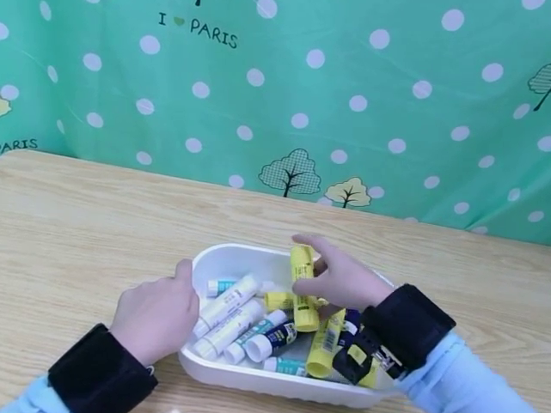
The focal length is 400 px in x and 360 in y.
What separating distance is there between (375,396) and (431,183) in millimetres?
389

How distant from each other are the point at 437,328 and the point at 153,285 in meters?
0.253

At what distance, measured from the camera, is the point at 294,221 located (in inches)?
25.00

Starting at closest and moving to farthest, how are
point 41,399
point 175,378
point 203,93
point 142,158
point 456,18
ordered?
point 41,399 → point 175,378 → point 456,18 → point 203,93 → point 142,158

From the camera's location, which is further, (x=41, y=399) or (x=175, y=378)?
(x=175, y=378)

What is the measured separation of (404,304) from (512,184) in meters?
0.443

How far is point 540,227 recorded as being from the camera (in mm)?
698

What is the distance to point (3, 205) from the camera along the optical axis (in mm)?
545

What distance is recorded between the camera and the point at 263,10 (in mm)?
487

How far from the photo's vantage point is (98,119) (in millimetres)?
610

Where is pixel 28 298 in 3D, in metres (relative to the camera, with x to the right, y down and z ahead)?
(-0.268, 0.110, 0.447)

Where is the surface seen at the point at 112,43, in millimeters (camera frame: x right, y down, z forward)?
(-225, -250, 534)

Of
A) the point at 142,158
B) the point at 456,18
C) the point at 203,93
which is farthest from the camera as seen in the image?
the point at 142,158

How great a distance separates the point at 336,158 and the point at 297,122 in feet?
0.306

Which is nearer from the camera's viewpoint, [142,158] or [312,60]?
[312,60]

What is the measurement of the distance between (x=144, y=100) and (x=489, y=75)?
0.488 m

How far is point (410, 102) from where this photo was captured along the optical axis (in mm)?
564

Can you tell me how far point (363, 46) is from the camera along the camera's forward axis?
20.51 inches

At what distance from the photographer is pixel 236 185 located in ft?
2.224

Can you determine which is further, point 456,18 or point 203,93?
point 203,93

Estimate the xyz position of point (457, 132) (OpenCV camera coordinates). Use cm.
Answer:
(26.9, -12.2, 58.3)

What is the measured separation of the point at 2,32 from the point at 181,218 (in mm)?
384

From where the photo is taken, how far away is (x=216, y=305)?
446mm
